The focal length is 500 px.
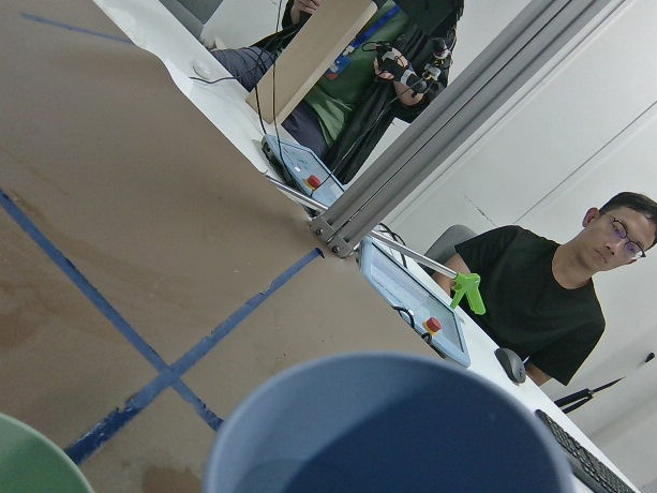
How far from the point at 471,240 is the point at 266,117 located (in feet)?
2.63

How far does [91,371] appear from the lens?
0.909 ft

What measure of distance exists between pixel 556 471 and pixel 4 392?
0.24 m

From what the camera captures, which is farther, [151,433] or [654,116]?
[654,116]

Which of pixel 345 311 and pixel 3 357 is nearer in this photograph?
pixel 3 357

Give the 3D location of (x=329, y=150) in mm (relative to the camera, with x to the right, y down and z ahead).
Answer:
(3, -314, 1620)

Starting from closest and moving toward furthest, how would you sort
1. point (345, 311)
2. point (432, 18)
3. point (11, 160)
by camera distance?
point (11, 160) < point (345, 311) < point (432, 18)

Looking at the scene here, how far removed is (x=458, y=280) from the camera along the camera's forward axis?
120.9cm

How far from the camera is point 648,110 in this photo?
2234 mm

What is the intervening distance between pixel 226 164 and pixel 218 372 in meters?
0.34

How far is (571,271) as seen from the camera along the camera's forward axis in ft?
4.98

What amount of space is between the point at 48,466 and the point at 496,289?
1.50m

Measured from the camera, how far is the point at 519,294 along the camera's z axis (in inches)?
60.21

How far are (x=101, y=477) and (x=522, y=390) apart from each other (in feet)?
3.88

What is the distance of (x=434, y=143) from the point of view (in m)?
0.60

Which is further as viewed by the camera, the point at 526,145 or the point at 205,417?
the point at 526,145

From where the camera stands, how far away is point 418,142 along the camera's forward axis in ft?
1.99

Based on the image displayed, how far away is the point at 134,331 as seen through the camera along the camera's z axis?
321mm

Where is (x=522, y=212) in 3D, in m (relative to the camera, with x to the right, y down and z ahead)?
(0.964, -0.168, 2.464)

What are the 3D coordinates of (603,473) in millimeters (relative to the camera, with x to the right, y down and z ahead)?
(655, 539, 1173)

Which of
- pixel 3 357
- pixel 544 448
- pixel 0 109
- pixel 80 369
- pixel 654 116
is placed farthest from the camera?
pixel 654 116

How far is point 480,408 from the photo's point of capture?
19.5 cm

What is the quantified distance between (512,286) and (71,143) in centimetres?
138.4
